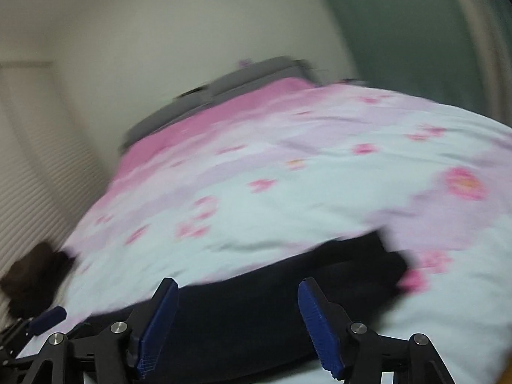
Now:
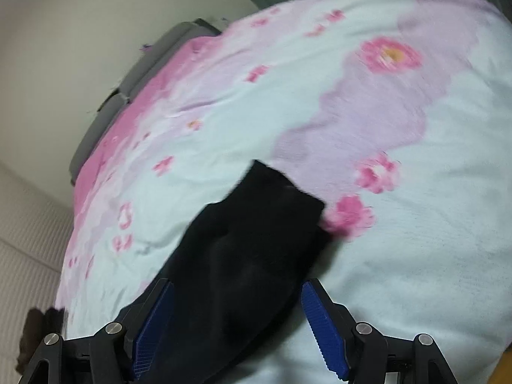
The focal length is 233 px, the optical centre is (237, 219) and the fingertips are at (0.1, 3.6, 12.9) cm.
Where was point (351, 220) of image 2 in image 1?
[413, 284]
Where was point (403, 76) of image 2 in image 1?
[469, 203]
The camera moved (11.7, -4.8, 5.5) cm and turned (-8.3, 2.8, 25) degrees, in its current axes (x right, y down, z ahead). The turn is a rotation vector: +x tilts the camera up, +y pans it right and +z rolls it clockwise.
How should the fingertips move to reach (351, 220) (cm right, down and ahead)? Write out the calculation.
Same point in image 1: (413, 284)
Lens distortion: too large to triangulate
Depth by eye: about 16.3 cm
Right of the camera: about 8.7 cm
Down from the camera: about 0.1 cm
From the fingertips = (right, down, depth) - fingertips = (8.7, 0.1, 16.3) - (0.1, 3.6, 12.9) = (8.6, -3.5, 3.4) cm
If I closed now, would that point be between the fingertips? no
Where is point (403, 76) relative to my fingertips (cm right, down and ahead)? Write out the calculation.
Same point in image 1: (469, 203)
Lens distortion: too large to triangulate
Depth by eye: about 16.7 cm
Right of the camera: about 18.0 cm
Down from the camera: about -15.6 cm
From the fingertips = (right, down, depth) - fingertips = (18.0, -15.6, 16.7) - (0.1, 3.6, 12.9) = (17.9, -19.2, 3.8) cm
If I closed now, would that point be between the fingertips? no
